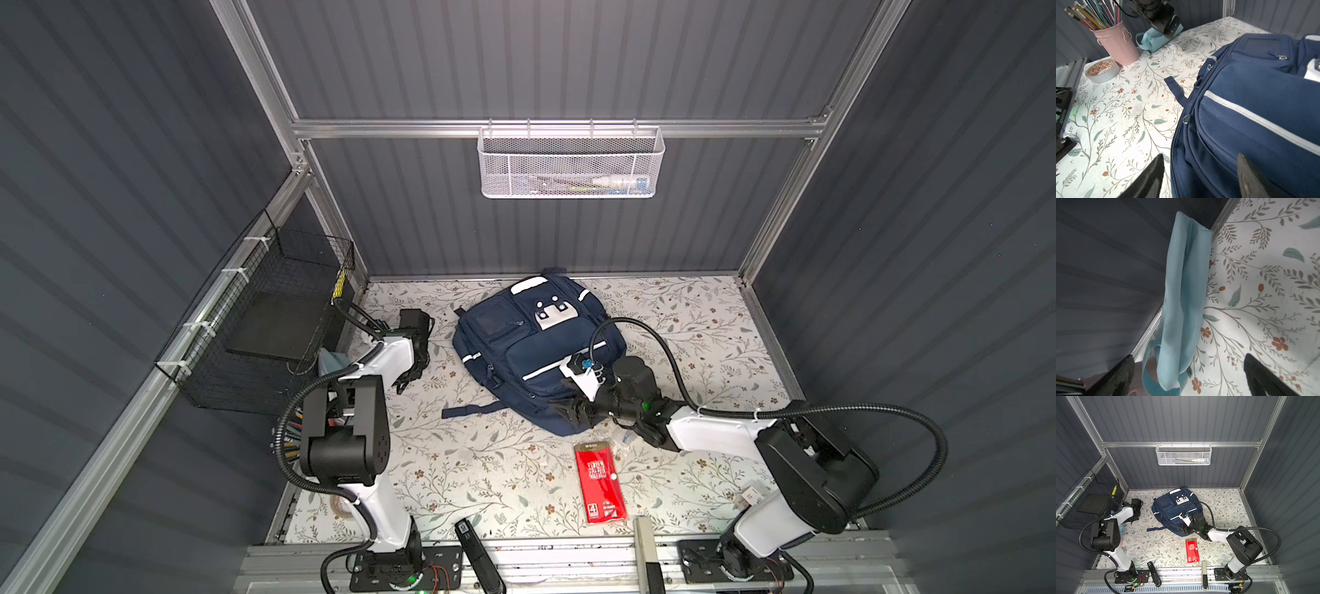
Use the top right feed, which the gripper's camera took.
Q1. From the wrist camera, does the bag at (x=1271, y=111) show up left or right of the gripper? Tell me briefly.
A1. Right, no doubt.

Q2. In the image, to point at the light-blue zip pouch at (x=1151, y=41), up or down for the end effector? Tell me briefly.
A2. Move up in the image.

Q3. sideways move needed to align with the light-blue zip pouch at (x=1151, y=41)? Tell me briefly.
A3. Just about 18.0 centimeters left.

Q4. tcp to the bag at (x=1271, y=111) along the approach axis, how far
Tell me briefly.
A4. Close to 6.1 centimeters.

